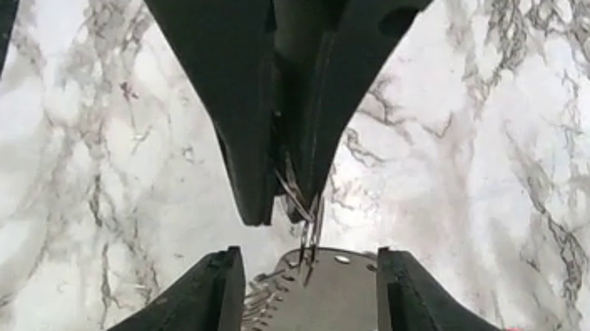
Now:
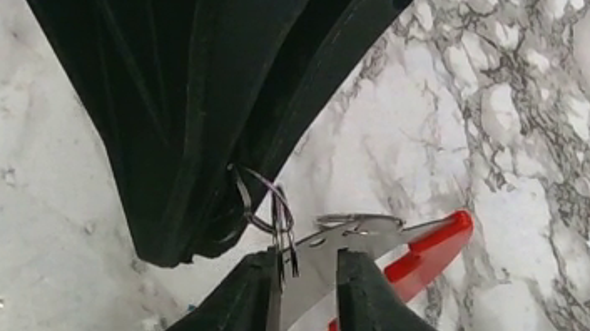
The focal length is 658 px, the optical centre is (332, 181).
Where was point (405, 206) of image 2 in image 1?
[544, 185]
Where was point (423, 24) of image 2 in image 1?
[563, 17]
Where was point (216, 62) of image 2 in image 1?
moved
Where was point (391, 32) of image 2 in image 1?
[530, 26]
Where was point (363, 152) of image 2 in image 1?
[503, 136]
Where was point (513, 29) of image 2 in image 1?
out of view
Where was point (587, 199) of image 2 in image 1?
out of view
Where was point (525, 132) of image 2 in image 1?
out of view
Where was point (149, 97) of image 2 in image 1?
moved
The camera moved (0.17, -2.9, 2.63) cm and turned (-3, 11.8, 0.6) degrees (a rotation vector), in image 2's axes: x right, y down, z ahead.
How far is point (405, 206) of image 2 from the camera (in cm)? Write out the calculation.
Match in image 1: (544, 185)
Lens distortion: small
Without the rotation = (544, 185) rotated by (3, -11.8, -0.6) degrees = (402, 150)
Shift in y = 150 - 206 = -56 px
Pixels from centre = 150 - 181 = -31 px
Depth = (focal length * move down - pixels from centre * move ahead) / shift = (658 * (-2.9) - (-31) * 2.63) / (-56) = (-1908.2 - (-81.53)) / (-56) = -1826.67 / (-56) = 32.6 cm
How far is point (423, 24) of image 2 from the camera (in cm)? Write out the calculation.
Match in image 1: (563, 17)
Lens distortion: small
Without the rotation = (563, 17) rotated by (3, -11.8, -0.6) degrees = (419, -13)
Shift in y = -13 - 24 = -37 px
Pixels from centre = -13 - 181 = -194 px
Depth = (focal length * move down - pixels from centre * move ahead) / shift = (658 * (-2.9) - (-194) * 2.63) / (-37) = (-1908.2 - (-510.22)) / (-37) = -1397.98 / (-37) = 37.8 cm
